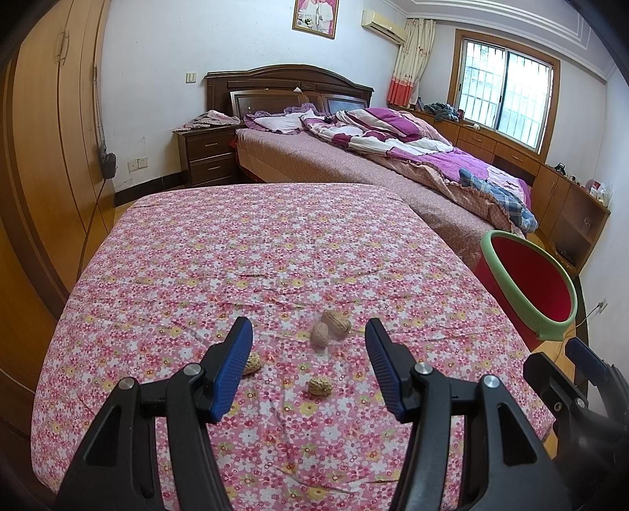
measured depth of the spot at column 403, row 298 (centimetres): 25.5
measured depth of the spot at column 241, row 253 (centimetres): 29.5
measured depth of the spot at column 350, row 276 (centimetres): 27.7
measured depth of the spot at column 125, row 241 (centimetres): 29.5
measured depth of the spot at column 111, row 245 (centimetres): 28.4
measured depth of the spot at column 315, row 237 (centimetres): 33.4
